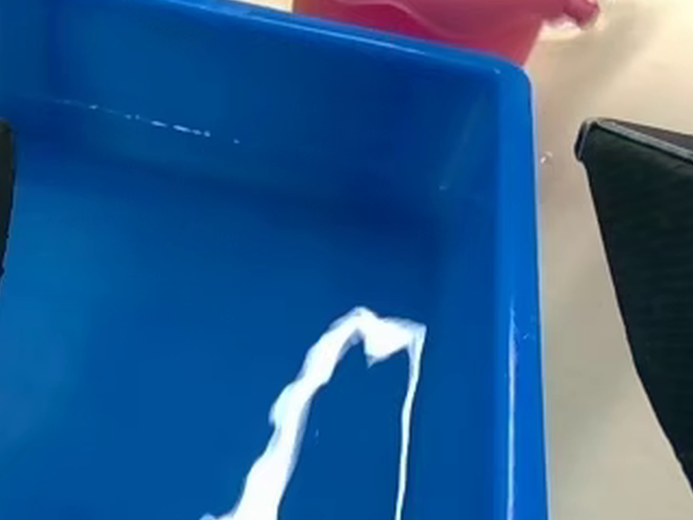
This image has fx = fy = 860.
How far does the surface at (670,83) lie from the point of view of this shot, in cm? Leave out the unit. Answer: 43.7
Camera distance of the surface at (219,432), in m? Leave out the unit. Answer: 0.231
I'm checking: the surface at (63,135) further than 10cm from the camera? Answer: Yes
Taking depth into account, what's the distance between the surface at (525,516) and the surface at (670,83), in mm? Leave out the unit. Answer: 327
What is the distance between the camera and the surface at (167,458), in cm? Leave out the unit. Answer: 22.4
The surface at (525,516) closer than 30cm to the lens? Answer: Yes
